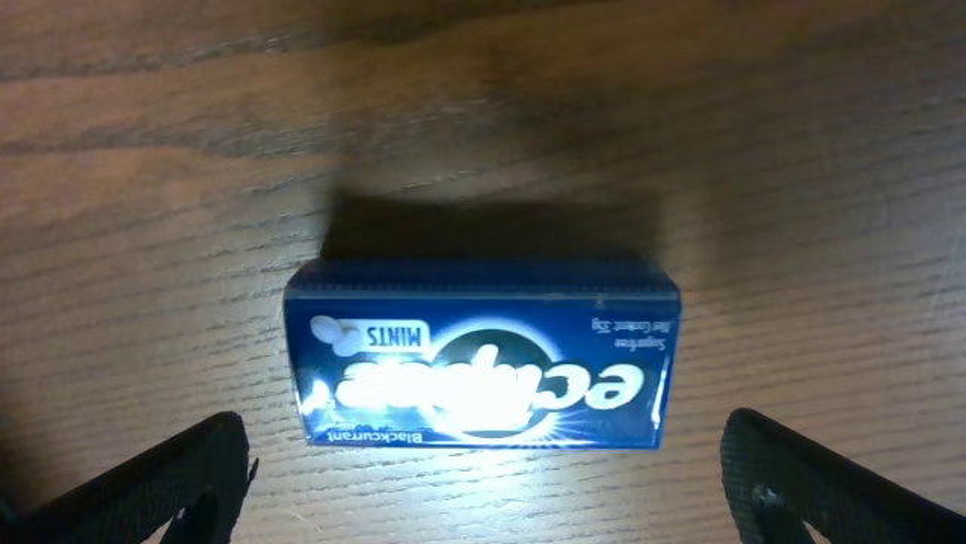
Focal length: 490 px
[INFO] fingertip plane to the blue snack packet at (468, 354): 1 cm
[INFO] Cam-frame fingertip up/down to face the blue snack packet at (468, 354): Up
